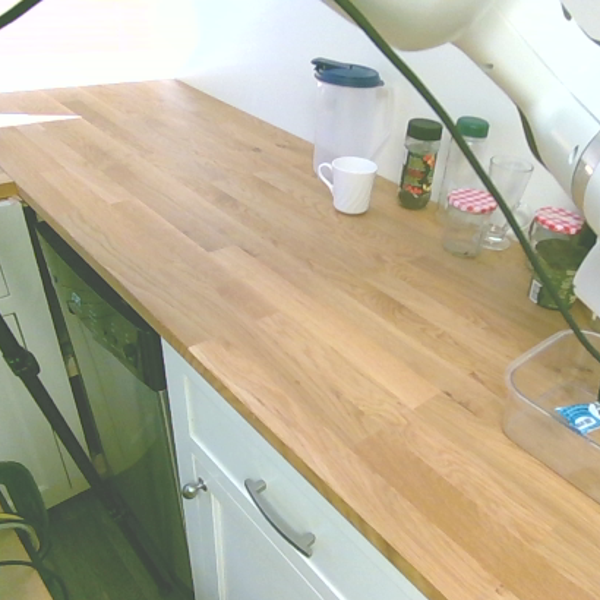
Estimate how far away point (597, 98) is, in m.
0.382
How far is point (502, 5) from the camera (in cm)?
34.4
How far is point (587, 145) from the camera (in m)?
0.376
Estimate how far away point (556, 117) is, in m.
0.409
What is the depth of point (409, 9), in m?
0.245
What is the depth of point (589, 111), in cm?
38.3
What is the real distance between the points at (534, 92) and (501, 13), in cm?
7.2
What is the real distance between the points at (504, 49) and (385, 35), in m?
0.139
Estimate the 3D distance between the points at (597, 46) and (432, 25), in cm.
20.9
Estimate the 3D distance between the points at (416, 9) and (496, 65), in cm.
16.0
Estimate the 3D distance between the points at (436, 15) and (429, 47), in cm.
3.4
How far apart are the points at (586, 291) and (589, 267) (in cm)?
2.5
